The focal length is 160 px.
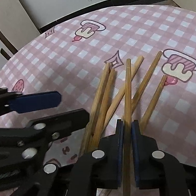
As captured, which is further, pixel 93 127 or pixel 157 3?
pixel 157 3

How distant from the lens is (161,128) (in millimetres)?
136

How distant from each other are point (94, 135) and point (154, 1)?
1.635 metres

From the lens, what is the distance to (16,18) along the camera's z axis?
966 millimetres

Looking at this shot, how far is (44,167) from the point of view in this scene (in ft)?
0.239

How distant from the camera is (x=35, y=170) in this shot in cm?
7.4

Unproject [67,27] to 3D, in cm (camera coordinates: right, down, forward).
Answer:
(-5.8, -12.2, 25.3)

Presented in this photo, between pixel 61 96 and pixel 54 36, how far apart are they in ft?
0.454

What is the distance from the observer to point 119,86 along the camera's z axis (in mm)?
170

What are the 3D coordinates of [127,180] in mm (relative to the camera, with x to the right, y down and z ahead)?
(22, 70, 118)

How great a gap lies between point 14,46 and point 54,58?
885mm

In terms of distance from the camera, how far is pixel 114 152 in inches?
3.42

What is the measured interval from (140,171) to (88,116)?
0.069m

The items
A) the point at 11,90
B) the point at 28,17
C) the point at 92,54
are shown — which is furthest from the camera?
the point at 28,17

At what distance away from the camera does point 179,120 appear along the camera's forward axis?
0.439 feet

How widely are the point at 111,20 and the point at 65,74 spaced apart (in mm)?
114

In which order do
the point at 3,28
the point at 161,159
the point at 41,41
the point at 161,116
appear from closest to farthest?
1. the point at 161,159
2. the point at 161,116
3. the point at 41,41
4. the point at 3,28

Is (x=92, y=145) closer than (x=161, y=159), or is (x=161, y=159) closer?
(x=161, y=159)

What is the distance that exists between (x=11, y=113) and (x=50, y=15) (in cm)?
144.6

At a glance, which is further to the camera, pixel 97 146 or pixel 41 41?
pixel 41 41

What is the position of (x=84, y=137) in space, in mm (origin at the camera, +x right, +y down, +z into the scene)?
(-14, 40, 154)

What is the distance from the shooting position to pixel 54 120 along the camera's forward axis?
0.377 ft

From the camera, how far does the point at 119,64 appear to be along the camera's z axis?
18.4cm
